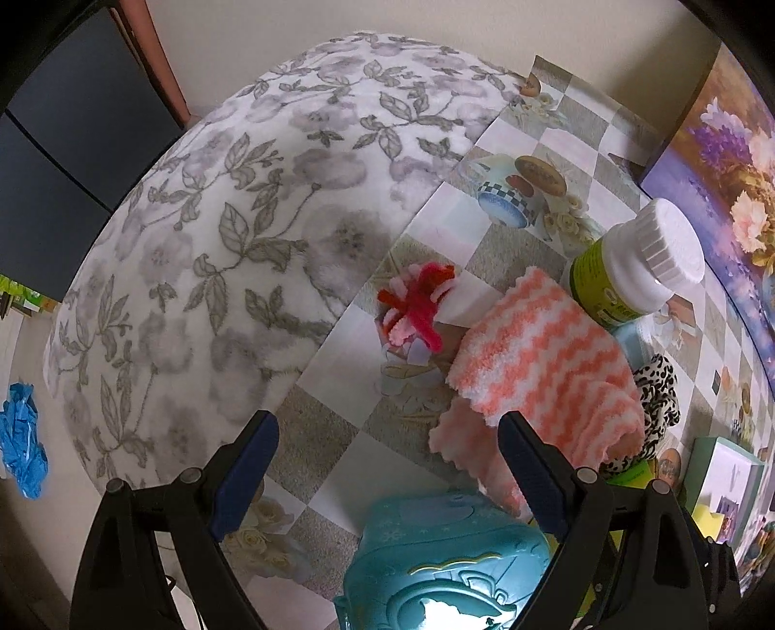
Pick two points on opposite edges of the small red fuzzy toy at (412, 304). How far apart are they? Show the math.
Actual span ~ 4.3 cm
Endpoints: (406, 340), (420, 266)
Span in the image = sqrt((420 - 406)**2 + (340 - 266)**2) = 75 px
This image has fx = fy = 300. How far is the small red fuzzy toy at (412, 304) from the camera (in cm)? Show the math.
Distance from the camera = focal length * actual span / span in the image = 300 * 4.3 / 75 = 17.2 cm
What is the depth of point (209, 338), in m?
0.184
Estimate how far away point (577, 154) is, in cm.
22.6
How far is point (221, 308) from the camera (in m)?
0.189
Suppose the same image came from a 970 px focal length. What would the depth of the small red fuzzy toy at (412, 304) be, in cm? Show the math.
Distance from the camera = focal length * actual span / span in the image = 970 * 4.3 / 75 = 55.6 cm
